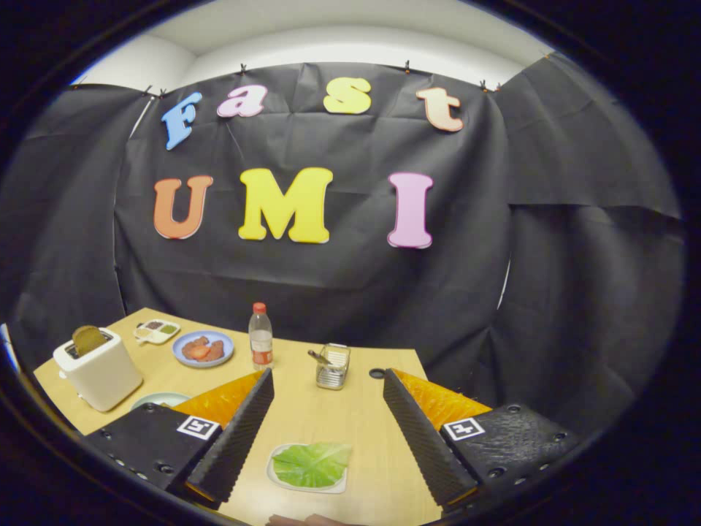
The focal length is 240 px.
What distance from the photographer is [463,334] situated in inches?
33.45

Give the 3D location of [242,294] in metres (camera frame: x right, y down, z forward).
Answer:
(-0.426, 0.140, 0.853)

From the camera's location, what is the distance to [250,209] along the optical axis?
810mm

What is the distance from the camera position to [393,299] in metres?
0.873

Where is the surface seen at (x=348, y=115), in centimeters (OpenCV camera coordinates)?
(0.5, -66.4, 74.4)

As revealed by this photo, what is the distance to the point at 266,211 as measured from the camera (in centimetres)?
81.1

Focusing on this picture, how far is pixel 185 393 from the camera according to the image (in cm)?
36.8

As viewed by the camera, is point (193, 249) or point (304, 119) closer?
point (304, 119)

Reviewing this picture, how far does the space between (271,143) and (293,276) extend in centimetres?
60.3

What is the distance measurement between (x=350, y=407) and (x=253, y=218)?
2.546 ft

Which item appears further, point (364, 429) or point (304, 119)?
point (304, 119)

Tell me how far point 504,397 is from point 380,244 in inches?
32.27

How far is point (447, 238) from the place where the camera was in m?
0.825

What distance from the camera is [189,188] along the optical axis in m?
0.772

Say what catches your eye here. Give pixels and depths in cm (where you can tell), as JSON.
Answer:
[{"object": "leafy greens", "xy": [312, 463]}, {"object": "pale plate", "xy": [160, 399]}, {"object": "small divided sauce dish", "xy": [157, 331], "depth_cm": 58.6}, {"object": "red cap", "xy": [260, 308], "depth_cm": 52.6}, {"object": "small dark disc", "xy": [376, 373], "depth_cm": 57.9}, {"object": "small white tray", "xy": [277, 479]}]

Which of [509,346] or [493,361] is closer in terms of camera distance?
[509,346]

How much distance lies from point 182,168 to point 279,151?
46.6 cm

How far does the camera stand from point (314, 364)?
0.611 m
